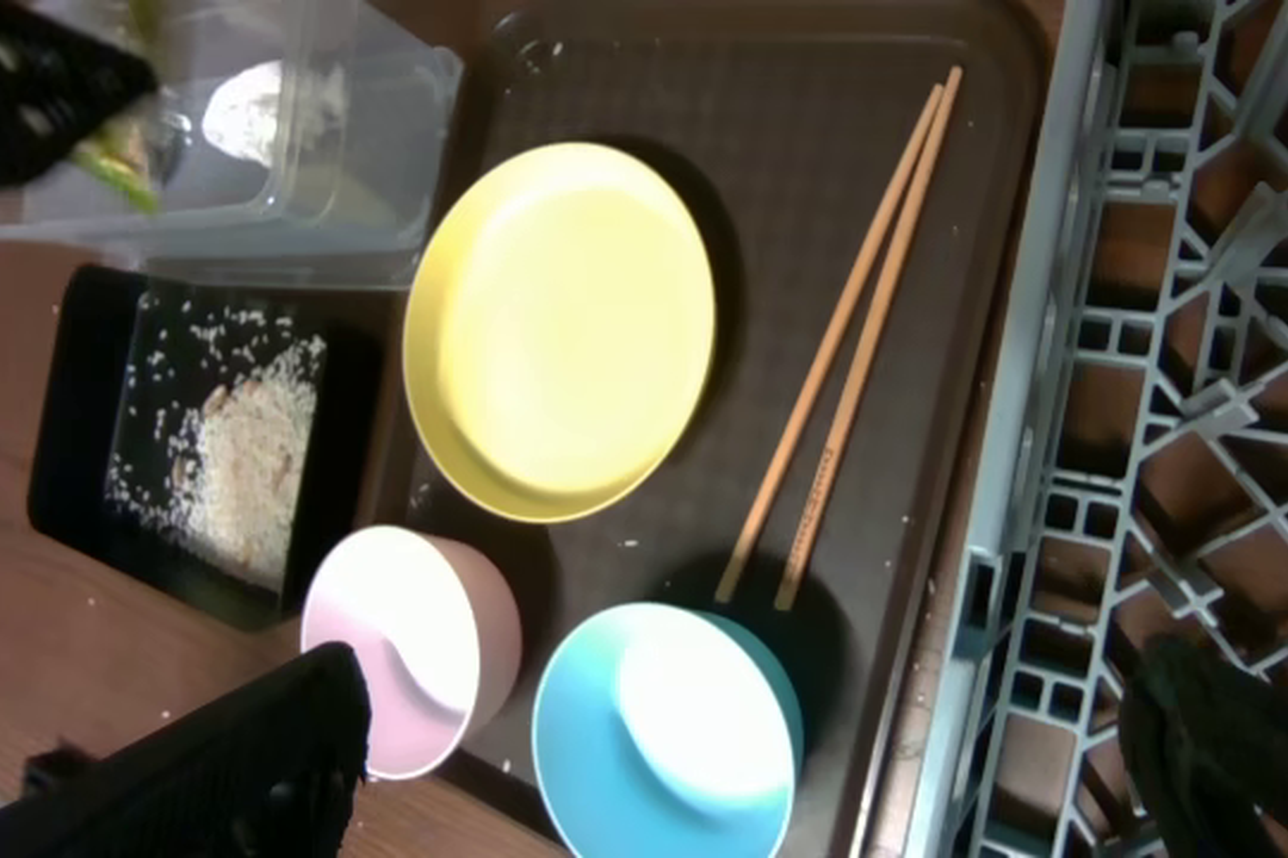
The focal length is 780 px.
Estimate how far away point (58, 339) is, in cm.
52.1
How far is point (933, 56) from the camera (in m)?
0.323
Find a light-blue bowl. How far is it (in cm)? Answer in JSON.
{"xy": [669, 716], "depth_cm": 35.1}
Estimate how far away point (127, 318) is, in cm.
54.8
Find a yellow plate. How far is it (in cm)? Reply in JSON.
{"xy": [561, 296], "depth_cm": 39.3}
